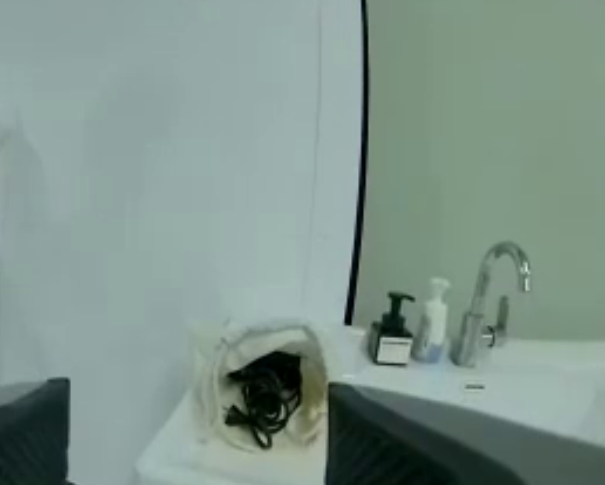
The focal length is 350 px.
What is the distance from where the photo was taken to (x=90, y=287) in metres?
0.86

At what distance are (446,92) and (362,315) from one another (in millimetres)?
623

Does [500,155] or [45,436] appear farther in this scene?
[500,155]

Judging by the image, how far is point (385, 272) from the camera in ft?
3.11

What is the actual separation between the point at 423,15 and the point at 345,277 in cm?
75.1

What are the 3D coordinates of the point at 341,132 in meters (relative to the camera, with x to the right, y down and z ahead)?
(0.093, -0.245, 0.794)

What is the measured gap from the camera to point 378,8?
90.7 centimetres

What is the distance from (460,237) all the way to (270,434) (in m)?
0.72

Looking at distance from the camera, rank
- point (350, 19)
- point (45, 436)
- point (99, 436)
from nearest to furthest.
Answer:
point (45, 436), point (350, 19), point (99, 436)

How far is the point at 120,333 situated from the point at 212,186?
1.580ft

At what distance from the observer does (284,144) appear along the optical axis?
804 millimetres

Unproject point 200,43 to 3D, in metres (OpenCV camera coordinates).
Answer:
(-0.238, -0.516, 0.800)

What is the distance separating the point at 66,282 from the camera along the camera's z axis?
34.21 inches

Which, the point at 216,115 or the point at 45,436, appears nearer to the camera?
the point at 45,436

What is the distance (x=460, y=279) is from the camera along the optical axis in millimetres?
947

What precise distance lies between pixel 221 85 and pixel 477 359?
2.786 feet

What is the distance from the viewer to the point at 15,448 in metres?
0.05

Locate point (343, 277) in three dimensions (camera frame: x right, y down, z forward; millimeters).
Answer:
(92, 78, 814)

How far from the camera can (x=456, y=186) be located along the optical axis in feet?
3.06

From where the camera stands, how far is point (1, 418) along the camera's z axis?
4.9 centimetres

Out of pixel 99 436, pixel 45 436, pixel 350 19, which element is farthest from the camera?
pixel 99 436

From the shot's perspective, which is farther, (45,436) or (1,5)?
(1,5)

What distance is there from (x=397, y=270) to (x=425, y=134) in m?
0.36
